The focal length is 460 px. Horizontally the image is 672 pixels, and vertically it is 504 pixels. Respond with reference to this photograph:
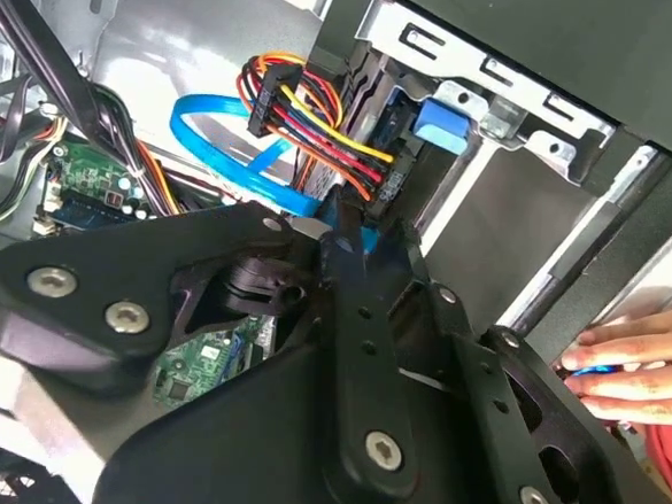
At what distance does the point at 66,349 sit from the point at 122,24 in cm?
26.8

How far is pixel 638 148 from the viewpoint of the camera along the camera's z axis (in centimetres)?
13.7

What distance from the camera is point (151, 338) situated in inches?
2.63

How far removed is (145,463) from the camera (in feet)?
0.18

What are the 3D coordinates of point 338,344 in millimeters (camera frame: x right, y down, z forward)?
(0, 16, 78)

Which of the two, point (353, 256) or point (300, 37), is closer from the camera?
point (353, 256)

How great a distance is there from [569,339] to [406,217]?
0.08 meters

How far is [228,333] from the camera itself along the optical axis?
36.0 centimetres

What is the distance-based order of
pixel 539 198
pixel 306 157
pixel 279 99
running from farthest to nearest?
pixel 306 157
pixel 539 198
pixel 279 99

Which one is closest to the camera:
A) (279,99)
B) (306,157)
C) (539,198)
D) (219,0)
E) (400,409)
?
(400,409)

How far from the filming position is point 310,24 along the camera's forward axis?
27.1 centimetres

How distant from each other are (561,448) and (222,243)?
0.276 ft

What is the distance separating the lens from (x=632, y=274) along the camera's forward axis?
15.4cm

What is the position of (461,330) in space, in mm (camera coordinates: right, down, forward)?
(30, 19, 109)

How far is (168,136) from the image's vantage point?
30.1 cm

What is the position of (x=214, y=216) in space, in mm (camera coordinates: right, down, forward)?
(-27, -8, 102)

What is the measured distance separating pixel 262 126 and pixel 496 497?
0.12 meters

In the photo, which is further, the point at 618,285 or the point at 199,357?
the point at 199,357

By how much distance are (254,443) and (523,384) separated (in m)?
0.07

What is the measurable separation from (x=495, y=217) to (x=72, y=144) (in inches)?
10.21

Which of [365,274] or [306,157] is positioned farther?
[306,157]

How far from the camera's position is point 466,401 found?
0.08m

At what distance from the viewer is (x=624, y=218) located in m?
0.14
